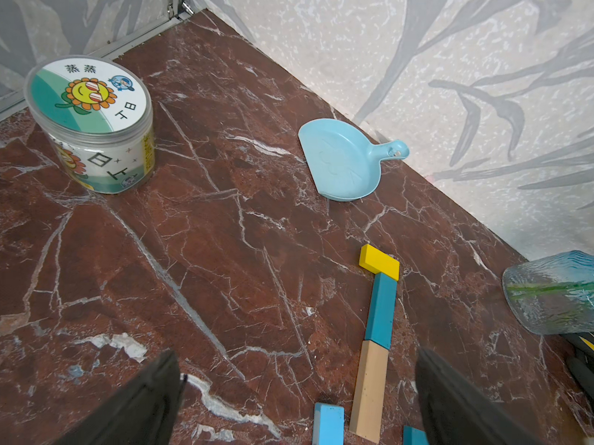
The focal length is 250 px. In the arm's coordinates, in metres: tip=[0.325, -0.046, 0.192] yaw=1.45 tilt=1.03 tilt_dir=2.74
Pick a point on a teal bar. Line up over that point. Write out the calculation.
Teal bar: at (381, 310)
Spot straight below the gripper: (214, 365)
Offset right in the picture ≈ 0.203 m
Offset up in the picture ≈ 0.060 m
Picture right, in the arm's axes = (cos(yaw), sin(yaw)) = (cos(1.45), sin(1.45)) = (0.121, 0.993)
Picture up, in the arm's axes = (-sin(yaw), cos(yaw)) = (-0.993, 0.121)
Move = offset right * picture right + offset up * picture up = 0.203 * (0.121, 0.993) + 0.060 * (-0.993, 0.121) = (-0.035, 0.209) m
Goal = tip + move = (0.325, -0.046) + (-0.035, 0.209) = (0.290, 0.163) m
Length of the move = sqrt((-0.035)^2 + 0.209^2) = 0.212 m
Lined up before the move (within 0.02 m)? 0.212 >= 0.02, so no
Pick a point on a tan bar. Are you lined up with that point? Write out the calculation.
Tan bar: at (369, 389)
Spot straight below the gripper: (214, 365)
Offset right in the picture ≈ 0.171 m
Offset up in the picture ≈ -0.023 m
Picture right, in the arm's axes = (cos(yaw), sin(yaw)) = (cos(1.45), sin(1.45)) = (0.121, 0.993)
Picture up, in the arm's axes = (-sin(yaw), cos(yaw)) = (-0.993, 0.121)
Move = offset right * picture right + offset up * picture up = 0.171 * (0.121, 0.993) + (-0.023) * (-0.993, 0.121) = (0.044, 0.167) m
Goal = tip + move = (0.325, -0.046) + (0.044, 0.167) = (0.369, 0.121) m
Length of the move = sqrt(0.044^2 + 0.167^2) = 0.173 m
Lined up (within 0.02 m)? 0.173 >= 0.02, so no
